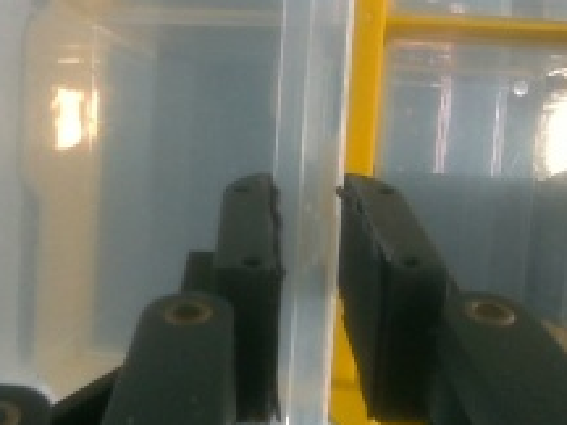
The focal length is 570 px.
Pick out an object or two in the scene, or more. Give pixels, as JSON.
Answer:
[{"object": "drawer", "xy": [132, 169]}]

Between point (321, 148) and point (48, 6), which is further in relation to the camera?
point (48, 6)

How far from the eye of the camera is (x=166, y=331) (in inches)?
2.55

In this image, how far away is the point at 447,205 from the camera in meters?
0.21

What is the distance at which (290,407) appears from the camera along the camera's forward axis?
9.5 cm

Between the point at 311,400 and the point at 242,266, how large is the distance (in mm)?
33

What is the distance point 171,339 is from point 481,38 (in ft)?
0.53

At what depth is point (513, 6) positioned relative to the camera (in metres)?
0.19

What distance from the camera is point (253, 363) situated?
0.248 feet

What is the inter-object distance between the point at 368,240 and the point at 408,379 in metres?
0.02

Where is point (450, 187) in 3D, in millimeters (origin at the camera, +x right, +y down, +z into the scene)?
(60, -9, 210)

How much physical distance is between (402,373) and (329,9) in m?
0.05

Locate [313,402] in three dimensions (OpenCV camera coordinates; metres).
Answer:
(0.005, 0.031, 0.095)

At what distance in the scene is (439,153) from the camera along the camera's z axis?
0.21 m

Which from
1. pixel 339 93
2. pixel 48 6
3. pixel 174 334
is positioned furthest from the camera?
pixel 48 6

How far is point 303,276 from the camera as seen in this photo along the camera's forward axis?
3.57 inches

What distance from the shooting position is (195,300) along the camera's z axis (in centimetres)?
7.0
